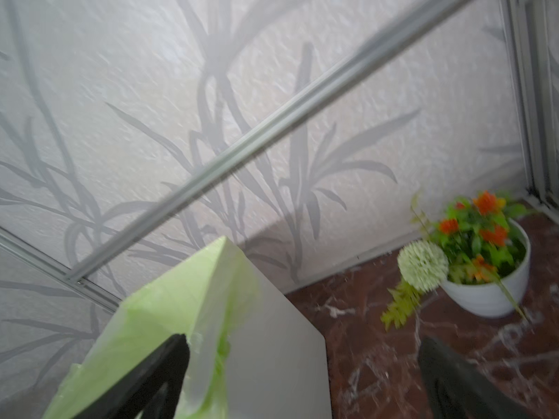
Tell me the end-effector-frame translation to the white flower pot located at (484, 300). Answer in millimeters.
It's 255 millimeters to the right, 159 millimeters down and 172 millimeters forward in the gripper's frame.
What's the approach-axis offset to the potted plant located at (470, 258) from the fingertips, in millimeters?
Roughly 193 millimeters.
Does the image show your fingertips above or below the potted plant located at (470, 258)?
The fingertips appear below the potted plant located at (470, 258) in the image.
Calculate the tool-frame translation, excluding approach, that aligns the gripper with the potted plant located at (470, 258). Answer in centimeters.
The alignment correction needed for the potted plant located at (470, 258) in the end effector's frame is 23.3 centimeters to the right and 10.8 centimeters down.
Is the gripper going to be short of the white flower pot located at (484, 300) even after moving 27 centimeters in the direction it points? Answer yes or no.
no
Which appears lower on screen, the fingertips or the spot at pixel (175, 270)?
In the shot, the fingertips appear lower than the spot at pixel (175, 270).
